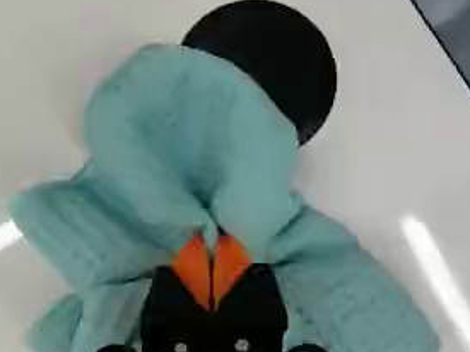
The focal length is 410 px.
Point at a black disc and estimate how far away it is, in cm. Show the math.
Position in the image: (282, 57)
Endpoints: (217, 7), (332, 104)
Apparent size = √((332 - 217)² + (104 - 7)²) = 150 px
Real size ≈ 8.3 cm
Depth = focal length × real size / apparent size = 410 × 8.3 / 150 = 22.7 cm
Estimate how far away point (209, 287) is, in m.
0.154
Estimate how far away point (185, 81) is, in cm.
19.5
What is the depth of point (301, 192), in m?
0.220
